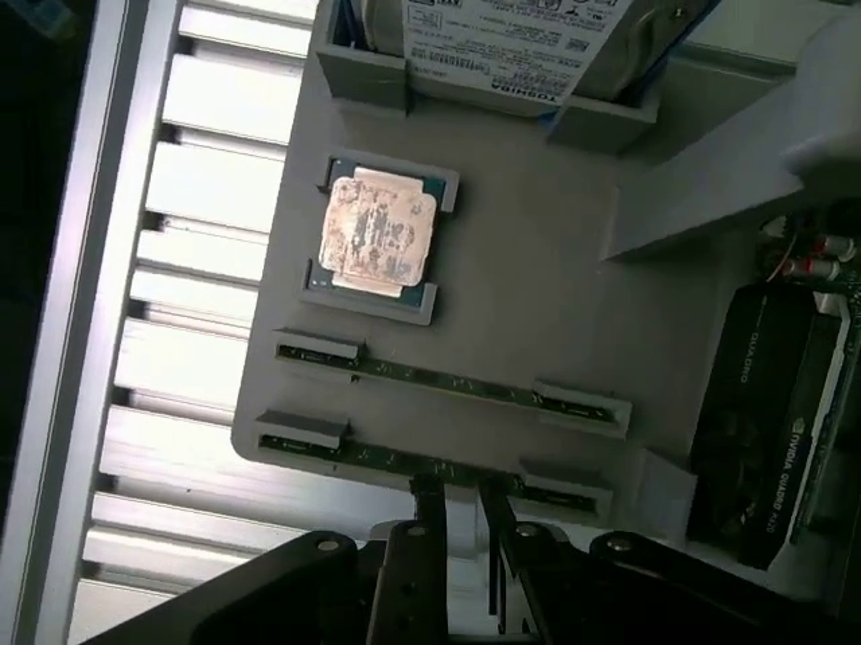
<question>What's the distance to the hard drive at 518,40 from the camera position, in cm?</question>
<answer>16.5 cm</answer>
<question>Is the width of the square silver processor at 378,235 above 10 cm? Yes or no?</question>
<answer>no</answer>
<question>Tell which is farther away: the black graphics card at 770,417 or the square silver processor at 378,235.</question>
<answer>the square silver processor</answer>
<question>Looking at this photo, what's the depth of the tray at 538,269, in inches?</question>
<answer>8.9 in</answer>
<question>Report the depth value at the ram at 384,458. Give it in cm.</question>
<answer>21.8 cm</answer>
